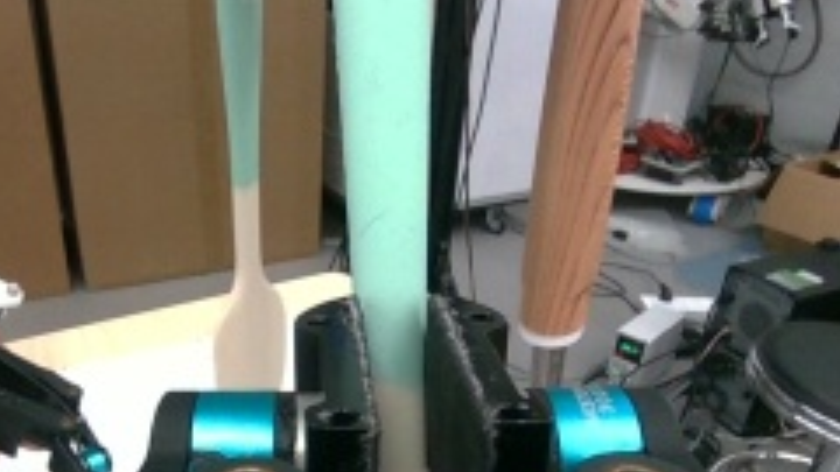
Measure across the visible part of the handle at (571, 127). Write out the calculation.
Real size ≈ 1.7 cm
Endpoints: (544, 124), (620, 135)
Size in the image = √((620 - 544)² + (135 - 124)²) = 77 px
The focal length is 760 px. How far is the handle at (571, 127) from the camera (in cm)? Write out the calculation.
Depth = focal length · real size / size in the image = 760 · 1.7 / 77 = 16.8 cm
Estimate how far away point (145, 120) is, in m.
2.05
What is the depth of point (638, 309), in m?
2.27
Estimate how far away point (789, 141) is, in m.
3.27
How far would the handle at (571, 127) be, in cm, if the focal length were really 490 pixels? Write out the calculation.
Depth = focal length · real size / size in the image = 490 · 1.7 / 77 = 10.8 cm
